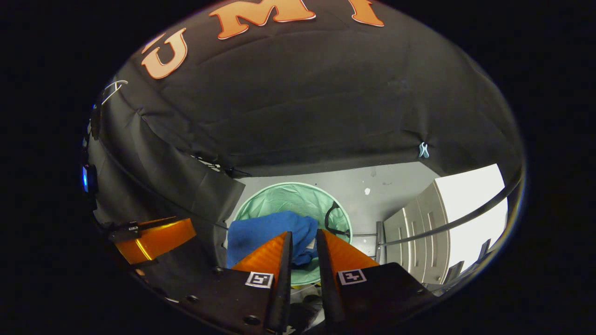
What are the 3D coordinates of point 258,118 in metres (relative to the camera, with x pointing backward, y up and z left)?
(-0.659, 0.288, 0.196)

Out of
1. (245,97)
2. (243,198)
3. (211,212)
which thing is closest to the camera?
(245,97)

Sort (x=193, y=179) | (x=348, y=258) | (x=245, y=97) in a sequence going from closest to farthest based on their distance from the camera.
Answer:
(x=348, y=258) < (x=245, y=97) < (x=193, y=179)

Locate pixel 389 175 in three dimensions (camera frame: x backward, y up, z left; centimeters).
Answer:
(-95.4, -3.3, -65.5)

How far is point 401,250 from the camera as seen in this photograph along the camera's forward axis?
443 millimetres

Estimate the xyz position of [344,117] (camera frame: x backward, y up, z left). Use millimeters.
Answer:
(-662, 300, -221)

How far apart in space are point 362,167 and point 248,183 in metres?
0.98

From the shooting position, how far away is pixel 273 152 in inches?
35.62

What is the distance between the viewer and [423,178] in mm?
832

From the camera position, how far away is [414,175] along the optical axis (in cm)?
87.1

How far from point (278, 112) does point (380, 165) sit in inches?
33.58

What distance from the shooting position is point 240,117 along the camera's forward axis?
0.64 meters

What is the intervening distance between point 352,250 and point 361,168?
3.466 feet

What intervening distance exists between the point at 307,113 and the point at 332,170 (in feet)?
1.90

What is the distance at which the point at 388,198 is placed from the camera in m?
0.87

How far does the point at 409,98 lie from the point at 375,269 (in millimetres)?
811

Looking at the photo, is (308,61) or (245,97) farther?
(245,97)

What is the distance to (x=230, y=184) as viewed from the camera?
3.695ft

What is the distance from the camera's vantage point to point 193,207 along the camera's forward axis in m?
0.84

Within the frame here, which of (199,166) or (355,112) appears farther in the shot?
(199,166)

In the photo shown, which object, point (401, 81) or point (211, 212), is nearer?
point (401, 81)

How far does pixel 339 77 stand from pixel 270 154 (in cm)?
64.1

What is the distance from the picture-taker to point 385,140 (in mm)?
801
